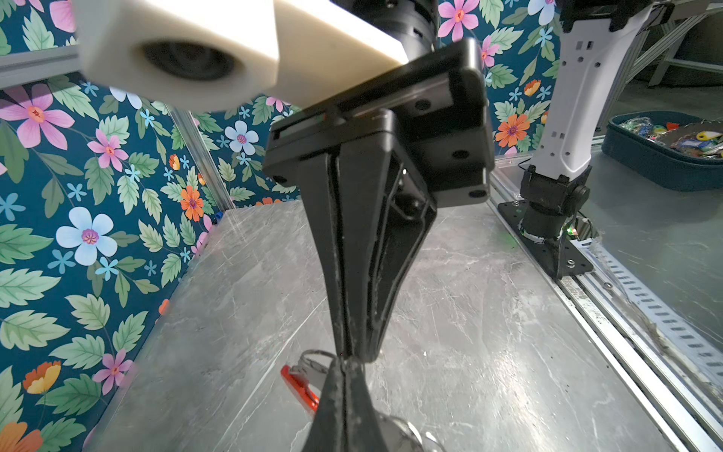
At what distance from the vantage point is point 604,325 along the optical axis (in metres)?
0.367

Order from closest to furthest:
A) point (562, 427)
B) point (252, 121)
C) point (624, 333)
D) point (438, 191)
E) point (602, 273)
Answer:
point (438, 191) → point (562, 427) → point (624, 333) → point (602, 273) → point (252, 121)

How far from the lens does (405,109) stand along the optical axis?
9.9 centimetres

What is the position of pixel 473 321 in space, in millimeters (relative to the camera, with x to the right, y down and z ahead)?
(202, 138, 400)

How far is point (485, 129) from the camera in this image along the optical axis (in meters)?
0.098

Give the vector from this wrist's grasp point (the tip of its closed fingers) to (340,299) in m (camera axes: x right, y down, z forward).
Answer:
(-0.002, -0.024, 0.008)

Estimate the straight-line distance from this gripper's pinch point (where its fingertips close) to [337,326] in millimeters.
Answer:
16

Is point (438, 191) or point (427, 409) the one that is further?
point (427, 409)

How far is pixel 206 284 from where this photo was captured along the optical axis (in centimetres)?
54.5

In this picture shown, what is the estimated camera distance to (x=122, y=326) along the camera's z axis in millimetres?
446

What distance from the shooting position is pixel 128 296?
18.31 inches

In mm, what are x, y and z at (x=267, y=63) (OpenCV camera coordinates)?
(-17, -34, 55)

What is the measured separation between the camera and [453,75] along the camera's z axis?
87 millimetres

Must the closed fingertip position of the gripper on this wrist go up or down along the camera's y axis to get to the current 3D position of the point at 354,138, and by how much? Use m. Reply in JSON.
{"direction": "up", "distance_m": 0.083}

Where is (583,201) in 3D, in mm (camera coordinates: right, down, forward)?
(392, -43, 416)

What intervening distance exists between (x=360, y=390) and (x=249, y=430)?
357 millimetres

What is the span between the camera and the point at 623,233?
0.480 metres

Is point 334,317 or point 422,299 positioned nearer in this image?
point 334,317

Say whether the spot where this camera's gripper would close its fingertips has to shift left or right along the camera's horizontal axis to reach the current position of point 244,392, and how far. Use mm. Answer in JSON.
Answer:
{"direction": "left", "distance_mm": 150}

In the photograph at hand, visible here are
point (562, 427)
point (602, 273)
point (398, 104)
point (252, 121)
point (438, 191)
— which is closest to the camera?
point (398, 104)

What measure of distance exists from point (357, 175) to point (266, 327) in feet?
1.386

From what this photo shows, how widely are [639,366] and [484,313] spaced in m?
0.179

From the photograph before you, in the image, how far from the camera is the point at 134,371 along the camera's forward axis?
0.426 meters

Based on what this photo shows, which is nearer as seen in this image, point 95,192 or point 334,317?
point 334,317

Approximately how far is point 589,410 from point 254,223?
2.292 feet

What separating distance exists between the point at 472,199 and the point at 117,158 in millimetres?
624

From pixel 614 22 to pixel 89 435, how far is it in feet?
2.805
